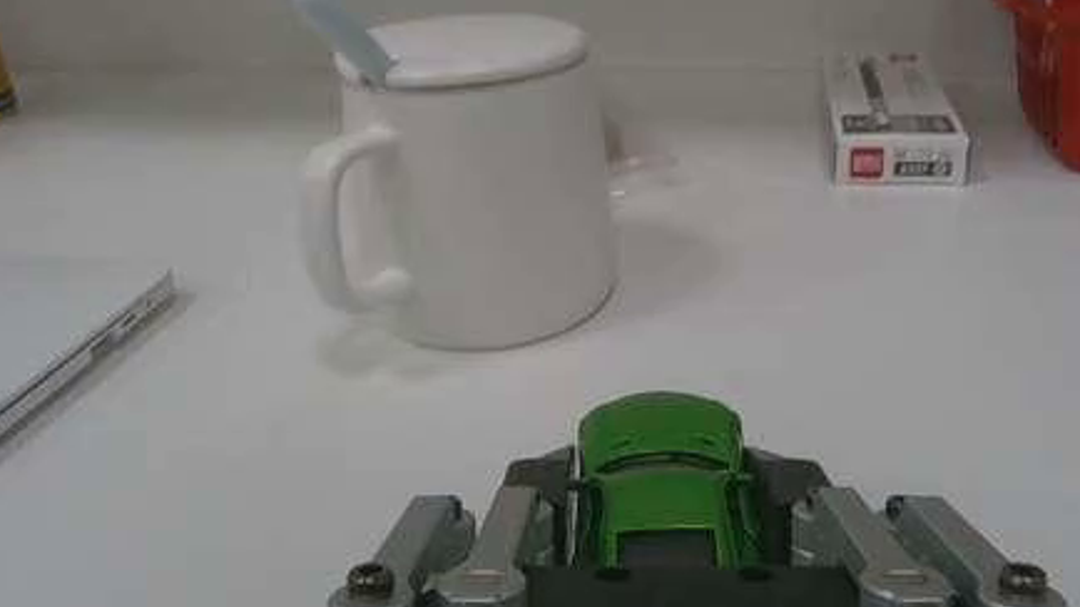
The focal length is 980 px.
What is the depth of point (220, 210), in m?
0.463
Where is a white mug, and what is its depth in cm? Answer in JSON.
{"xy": [471, 237], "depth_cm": 31.2}
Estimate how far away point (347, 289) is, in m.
0.300
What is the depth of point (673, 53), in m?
0.622
